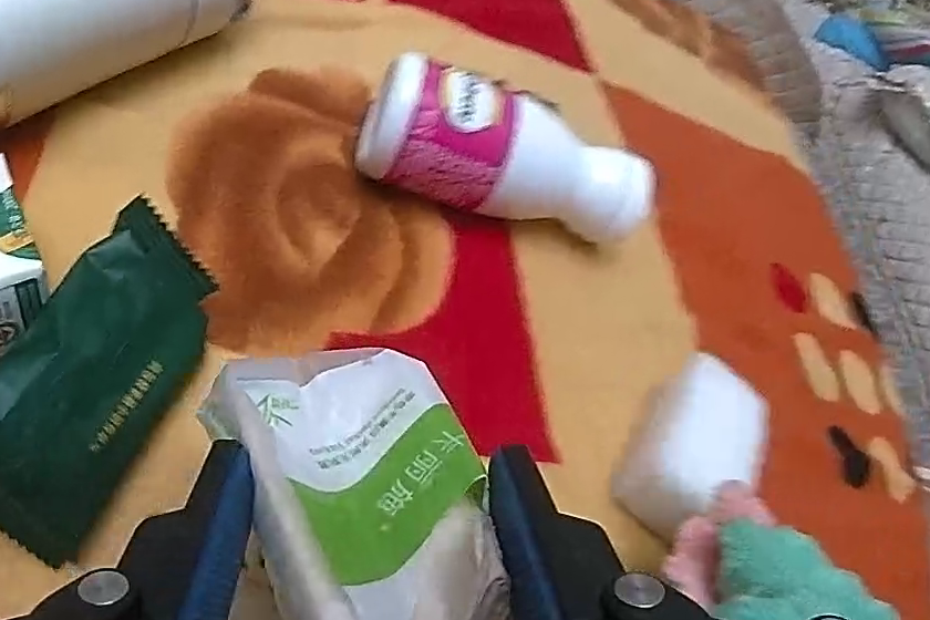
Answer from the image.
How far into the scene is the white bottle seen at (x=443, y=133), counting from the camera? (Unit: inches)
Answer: The depth of the white bottle seen at (x=443, y=133) is 9.0 inches.
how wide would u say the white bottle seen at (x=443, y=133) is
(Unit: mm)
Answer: The real width of the white bottle seen at (x=443, y=133) is roughly 46 millimetres.
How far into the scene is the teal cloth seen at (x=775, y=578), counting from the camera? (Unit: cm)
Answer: From the viewpoint of this photo, the teal cloth seen at (x=775, y=578) is 13.8 centimetres away.
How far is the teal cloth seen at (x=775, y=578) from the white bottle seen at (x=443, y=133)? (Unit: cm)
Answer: The estimated distance from the white bottle seen at (x=443, y=133) to the teal cloth seen at (x=775, y=578) is 17.3 centimetres.
